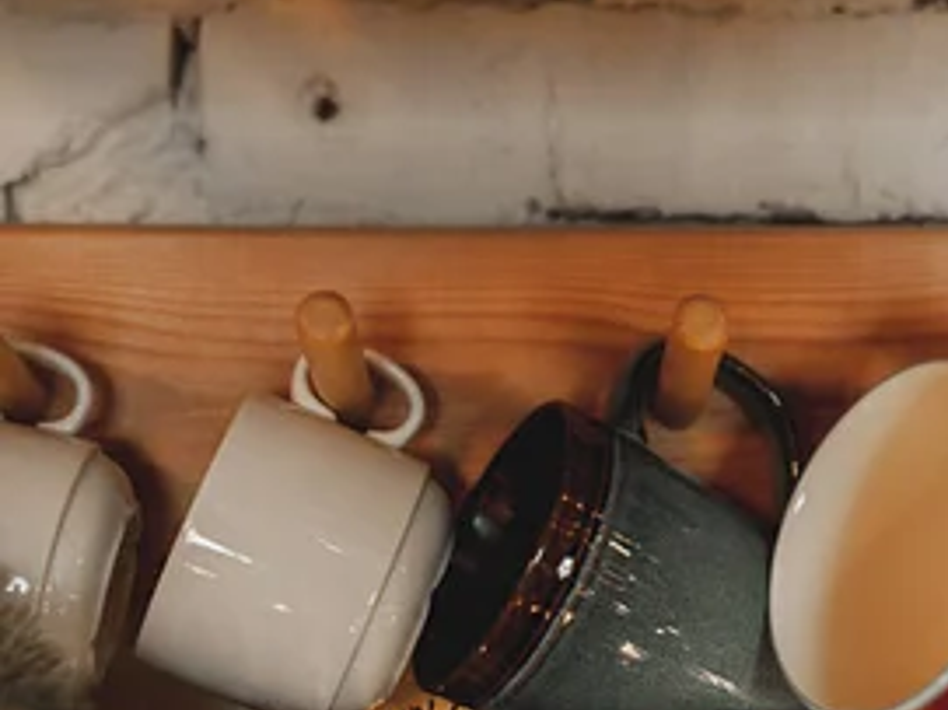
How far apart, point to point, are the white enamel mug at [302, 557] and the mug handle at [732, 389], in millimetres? 120
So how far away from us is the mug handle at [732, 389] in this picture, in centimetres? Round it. 63
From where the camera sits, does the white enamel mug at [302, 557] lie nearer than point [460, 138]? yes
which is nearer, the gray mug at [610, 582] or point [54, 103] gray mug at [610, 582]
